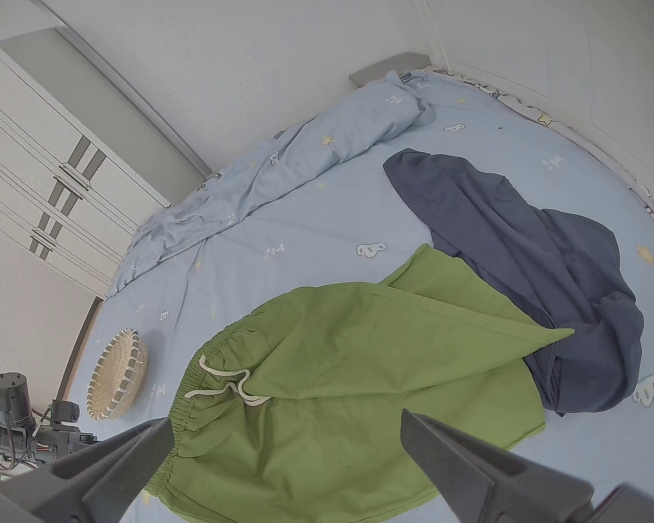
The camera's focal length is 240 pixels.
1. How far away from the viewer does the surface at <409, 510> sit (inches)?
6.9
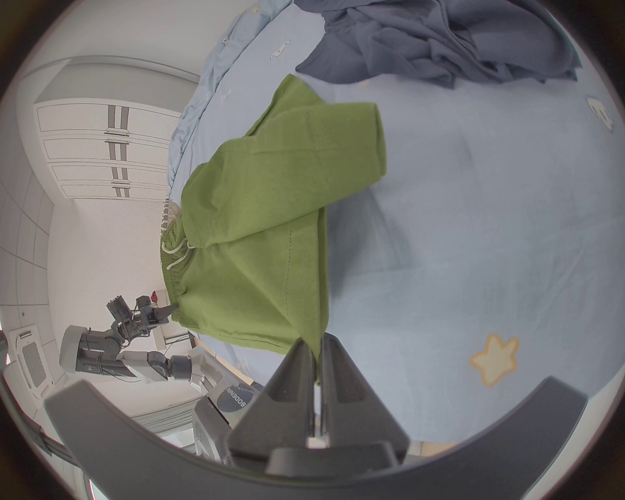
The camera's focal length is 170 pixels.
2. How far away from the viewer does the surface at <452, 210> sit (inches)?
3.1
